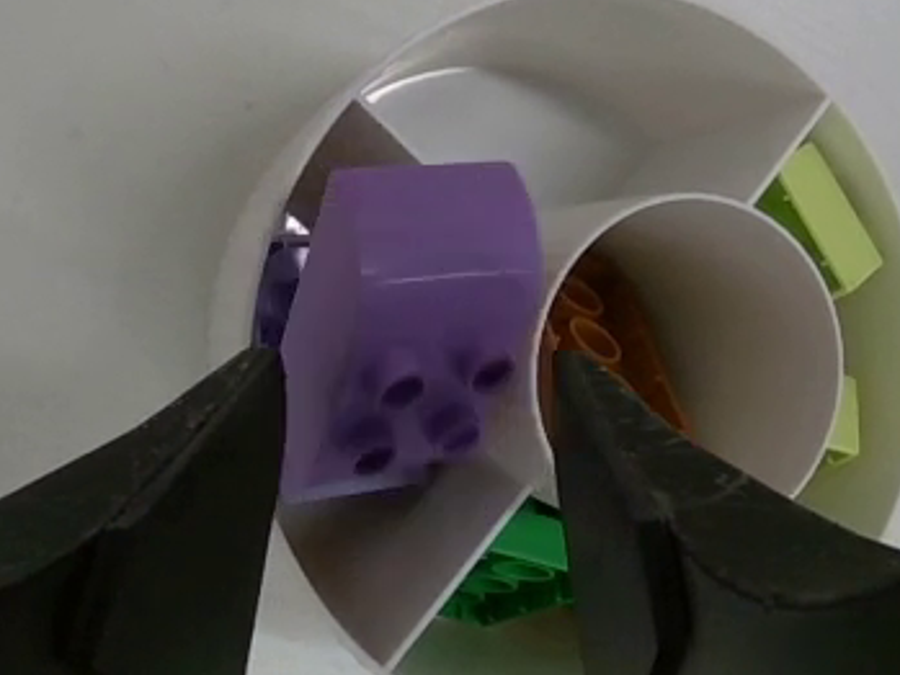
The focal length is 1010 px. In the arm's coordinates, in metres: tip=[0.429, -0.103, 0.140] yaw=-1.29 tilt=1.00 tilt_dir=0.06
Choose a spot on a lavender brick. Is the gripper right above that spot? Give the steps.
Lavender brick: at (419, 323)
Going straight down, the gripper lands at: (403, 370)
Error right in the image ≈ 0.001 m
Error up in the image ≈ 0.007 m
Image right, in the arm's axes = (cos(yaw), sin(yaw)) = (cos(-1.29), sin(-1.29)) = (0.277, -0.961)
Image up, in the arm's axes = (-sin(yaw), cos(yaw)) = (0.961, 0.277)
Move = error right × image right + error up × image up = 0.001 × (0.277, -0.961) + 0.007 × (0.961, 0.277) = (0.007, 0.001) m
Goal = tip + move = (0.429, -0.103) + (0.007, 0.001) = (0.436, -0.102) m
Distance to move = √(0.007² + 0.001²) = 0.007 m
Lined up (within 0.02 m)? 0.007 < 0.02, so yes
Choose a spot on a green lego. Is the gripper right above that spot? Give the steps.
Green lego: at (522, 570)
Going straight down, the gripper lands at: (403, 370)
Error right in the image ≈ 0.039 m
Error up in the image ≈ -0.042 m
Image right, in the arm's axes = (cos(yaw), sin(yaw)) = (cos(-1.29), sin(-1.29)) = (0.277, -0.961)
Image up, in the arm's axes = (-sin(yaw), cos(yaw)) = (0.961, 0.277)
Move = error right × image right + error up × image up = 0.039 × (0.277, -0.961) + (-0.042) × (0.961, 0.277) = (-0.030, -0.049) m
Goal = tip + move = (0.429, -0.103) + (-0.030, -0.049) = (0.399, -0.152) m
Distance to move = √((-0.030)² + (-0.049)²) = 0.057 m
Lined up (within 0.02 m)? 0.057 ≥ 0.02, so no
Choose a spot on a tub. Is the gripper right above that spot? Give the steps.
Tub: at (602, 16)
Going straight down, the gripper lands at: (403, 370)
Error right in the image ≈ 0.051 m
Error up in the image ≈ 0.070 m
Image right, in the arm's axes = (cos(yaw), sin(yaw)) = (cos(-1.29), sin(-1.29)) = (0.277, -0.961)
Image up, in the arm's axes = (-sin(yaw), cos(yaw)) = (0.961, 0.277)
Move = error right × image right + error up × image up = 0.051 × (0.277, -0.961) + 0.070 × (0.961, 0.277) = (0.081, -0.030) m
Goal = tip + move = (0.429, -0.103) + (0.081, -0.030) = (0.510, -0.133) m
Distance to move = √(0.081² + (-0.030)²) = 0.086 m
Lined up (within 0.02 m)? 0.086 ≥ 0.02, so no
